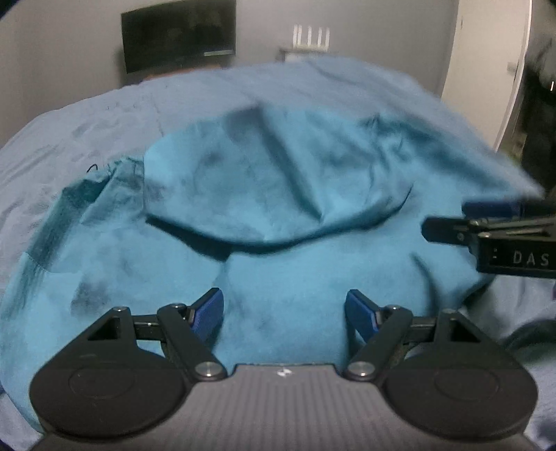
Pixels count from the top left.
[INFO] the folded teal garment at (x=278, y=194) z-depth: 0.298 meters
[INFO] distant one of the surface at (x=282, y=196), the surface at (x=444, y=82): the surface at (x=444, y=82)
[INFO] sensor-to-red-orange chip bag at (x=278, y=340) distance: not in this picture
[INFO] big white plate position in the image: not found
